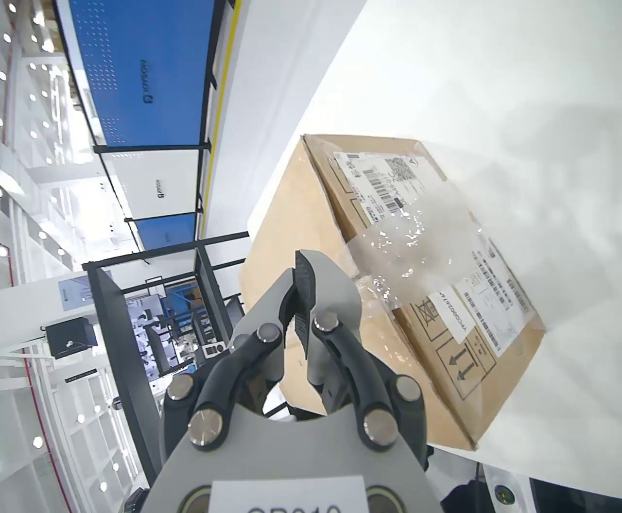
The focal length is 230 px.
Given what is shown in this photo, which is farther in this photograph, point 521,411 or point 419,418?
point 521,411

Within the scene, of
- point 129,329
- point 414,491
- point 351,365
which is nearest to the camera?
point 414,491

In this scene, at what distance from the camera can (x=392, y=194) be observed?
19.2 cm

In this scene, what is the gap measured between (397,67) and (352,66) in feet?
0.249

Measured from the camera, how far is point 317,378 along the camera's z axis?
87mm

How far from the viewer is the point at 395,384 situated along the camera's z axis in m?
0.068

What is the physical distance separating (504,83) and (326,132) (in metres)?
0.246

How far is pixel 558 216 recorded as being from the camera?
7.17 inches

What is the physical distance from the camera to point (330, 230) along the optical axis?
6.73 inches

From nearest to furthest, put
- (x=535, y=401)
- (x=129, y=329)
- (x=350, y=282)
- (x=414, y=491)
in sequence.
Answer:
(x=414, y=491) < (x=350, y=282) < (x=535, y=401) < (x=129, y=329)

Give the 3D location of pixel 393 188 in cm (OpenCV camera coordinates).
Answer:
(7.5, -5.9, 19.6)

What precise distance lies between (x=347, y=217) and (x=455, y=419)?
0.134 meters

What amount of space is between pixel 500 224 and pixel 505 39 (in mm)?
164

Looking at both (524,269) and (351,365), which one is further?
(524,269)

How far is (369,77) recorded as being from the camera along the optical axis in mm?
287

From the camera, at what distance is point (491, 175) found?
0.215 meters

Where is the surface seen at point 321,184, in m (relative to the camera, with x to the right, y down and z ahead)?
(0.011, -0.052, 0.168)

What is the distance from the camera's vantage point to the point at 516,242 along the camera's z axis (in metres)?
0.213

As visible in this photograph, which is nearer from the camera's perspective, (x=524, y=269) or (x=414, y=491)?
(x=414, y=491)

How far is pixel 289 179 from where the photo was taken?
0.677 ft

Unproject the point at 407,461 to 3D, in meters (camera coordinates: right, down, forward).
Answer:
(0.023, 0.045, 0.050)

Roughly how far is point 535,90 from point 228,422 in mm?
296

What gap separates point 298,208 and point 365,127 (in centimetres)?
19.9
